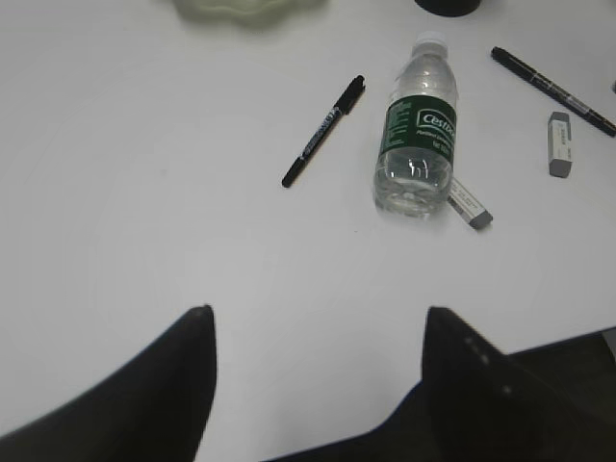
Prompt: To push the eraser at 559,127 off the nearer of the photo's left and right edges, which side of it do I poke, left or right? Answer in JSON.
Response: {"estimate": "left"}

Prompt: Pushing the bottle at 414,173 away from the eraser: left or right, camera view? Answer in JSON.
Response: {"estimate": "left"}

